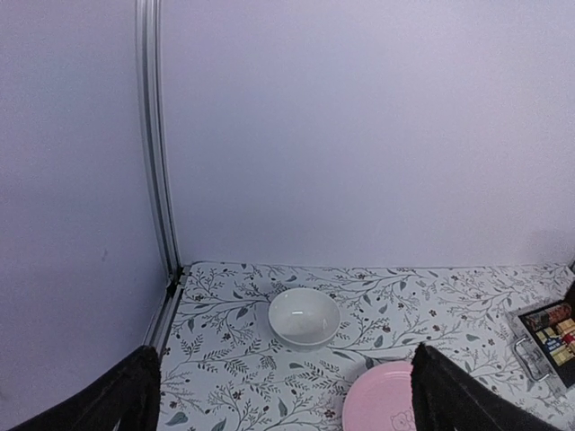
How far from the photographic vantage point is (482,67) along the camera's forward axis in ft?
1.41

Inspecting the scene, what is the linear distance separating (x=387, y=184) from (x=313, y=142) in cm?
16.5

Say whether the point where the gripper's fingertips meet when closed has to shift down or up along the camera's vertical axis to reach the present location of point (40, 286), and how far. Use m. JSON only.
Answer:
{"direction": "down", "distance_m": 0.026}

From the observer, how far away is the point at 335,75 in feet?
1.49

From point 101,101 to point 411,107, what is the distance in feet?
1.58

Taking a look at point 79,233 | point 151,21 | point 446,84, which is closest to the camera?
point 79,233

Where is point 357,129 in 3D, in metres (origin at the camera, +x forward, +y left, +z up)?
(0.501, -0.123, 0.140)

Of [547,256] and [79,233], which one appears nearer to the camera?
[79,233]

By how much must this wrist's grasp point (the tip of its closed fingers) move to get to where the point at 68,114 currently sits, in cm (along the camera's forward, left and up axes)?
(17.5, 23.9, 15.9)

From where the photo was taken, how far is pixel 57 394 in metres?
0.24

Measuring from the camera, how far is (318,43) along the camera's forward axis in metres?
0.43

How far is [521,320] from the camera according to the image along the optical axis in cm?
47.5

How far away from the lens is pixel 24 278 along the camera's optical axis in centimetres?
21.6

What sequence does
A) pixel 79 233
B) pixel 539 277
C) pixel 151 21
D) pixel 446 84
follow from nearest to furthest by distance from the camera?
pixel 79 233 < pixel 151 21 < pixel 446 84 < pixel 539 277

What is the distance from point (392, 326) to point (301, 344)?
0.20m

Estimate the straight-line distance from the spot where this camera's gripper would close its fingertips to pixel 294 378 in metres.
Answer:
0.39

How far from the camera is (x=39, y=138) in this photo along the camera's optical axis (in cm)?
22.9

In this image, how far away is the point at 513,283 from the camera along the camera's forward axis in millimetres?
618

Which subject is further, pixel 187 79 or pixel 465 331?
pixel 465 331

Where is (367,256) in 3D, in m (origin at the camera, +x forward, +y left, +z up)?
(0.643, -0.178, -0.097)

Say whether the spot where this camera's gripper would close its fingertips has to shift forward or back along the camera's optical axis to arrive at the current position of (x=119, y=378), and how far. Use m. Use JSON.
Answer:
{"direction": "back", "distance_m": 0.025}

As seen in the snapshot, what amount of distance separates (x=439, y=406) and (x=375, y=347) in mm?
456

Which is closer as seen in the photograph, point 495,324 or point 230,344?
point 230,344

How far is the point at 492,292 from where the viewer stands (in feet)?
1.95

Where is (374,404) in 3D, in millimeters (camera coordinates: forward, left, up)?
(377, -132, -284)

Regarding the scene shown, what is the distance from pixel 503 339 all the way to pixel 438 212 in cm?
30.7

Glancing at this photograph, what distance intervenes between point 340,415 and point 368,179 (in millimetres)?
403
